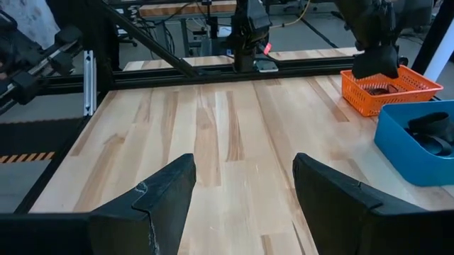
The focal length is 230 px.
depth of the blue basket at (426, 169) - 30 cm
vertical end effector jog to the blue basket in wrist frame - 11 cm down
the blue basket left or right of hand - right
